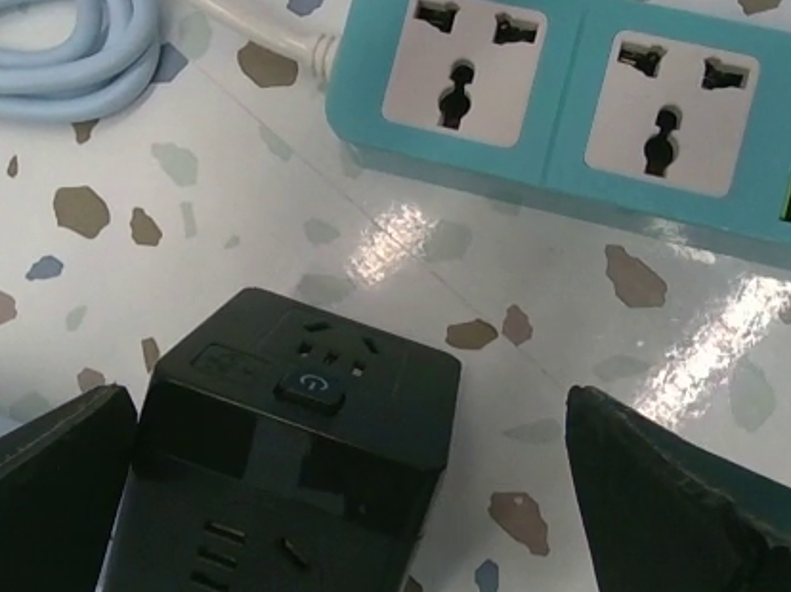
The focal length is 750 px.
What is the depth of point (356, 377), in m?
0.159
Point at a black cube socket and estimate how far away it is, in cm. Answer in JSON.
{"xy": [283, 503], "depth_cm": 13.5}
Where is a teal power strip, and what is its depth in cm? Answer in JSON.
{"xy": [644, 100], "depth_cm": 17.3}
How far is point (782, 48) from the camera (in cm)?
16.9
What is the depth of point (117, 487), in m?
0.137
